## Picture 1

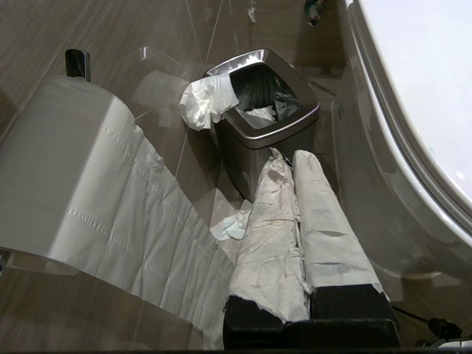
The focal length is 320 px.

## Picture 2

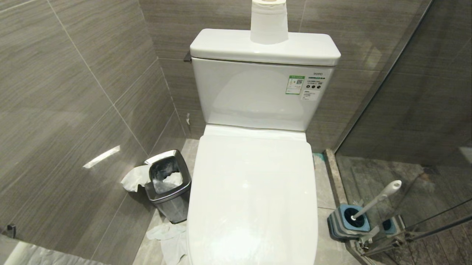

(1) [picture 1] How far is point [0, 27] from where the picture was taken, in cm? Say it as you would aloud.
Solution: Twenty-two centimetres
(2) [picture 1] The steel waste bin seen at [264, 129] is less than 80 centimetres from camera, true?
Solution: Yes
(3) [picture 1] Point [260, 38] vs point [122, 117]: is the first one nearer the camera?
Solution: No
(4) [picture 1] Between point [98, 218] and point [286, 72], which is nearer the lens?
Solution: Point [98, 218]
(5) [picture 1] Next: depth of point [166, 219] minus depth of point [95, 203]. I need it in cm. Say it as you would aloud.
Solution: Nine centimetres
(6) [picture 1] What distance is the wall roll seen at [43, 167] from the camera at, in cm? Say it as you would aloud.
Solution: Seventeen centimetres
